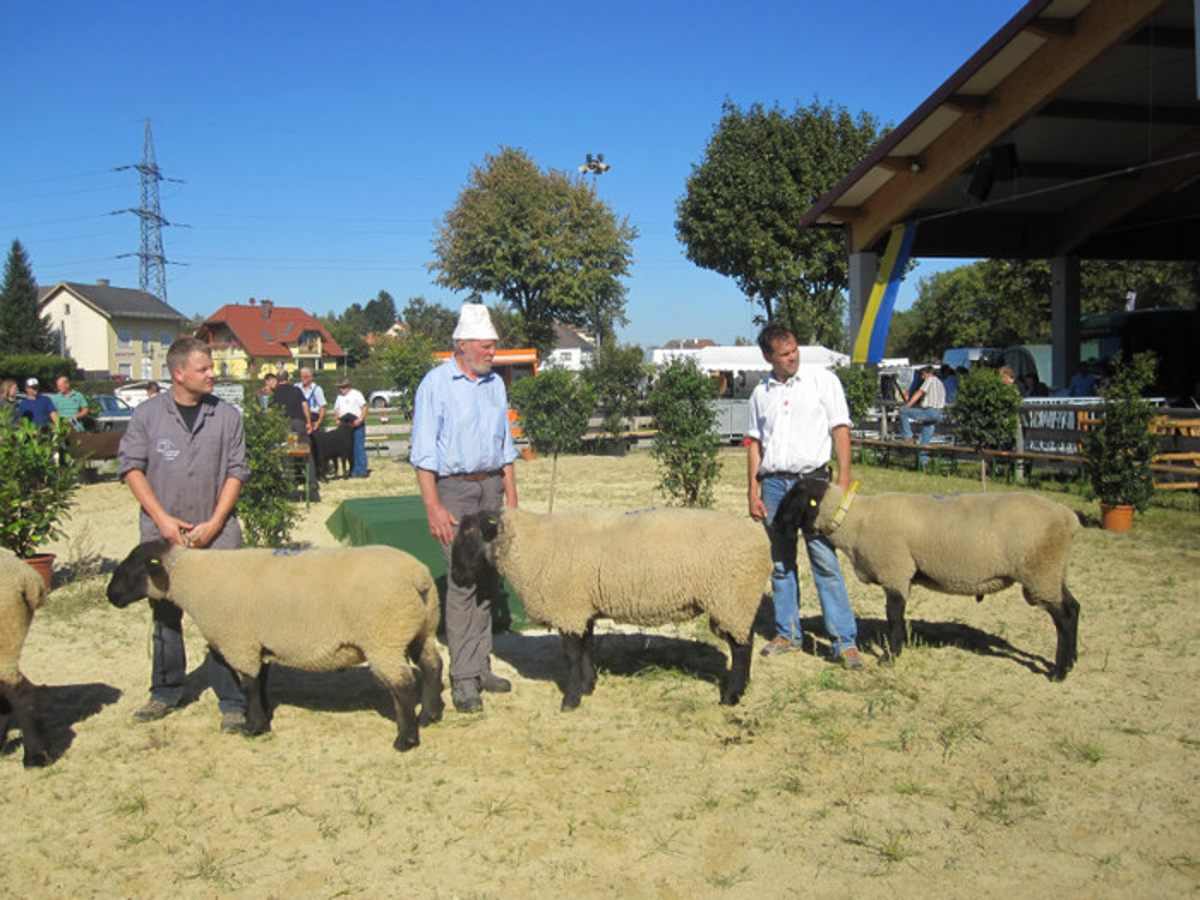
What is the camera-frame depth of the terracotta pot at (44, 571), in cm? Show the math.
Edges: (25, 557), (50, 590)
Actual size parallel to the image plane ≈ 40.2 cm
Size in the image = √((50 - 25)² + (590 - 557)²) = 41 px
Focal length ≈ 880 px
Depth = focal length × actual size / size in the image = 880 × 40.2 / 41 = 862.8 cm
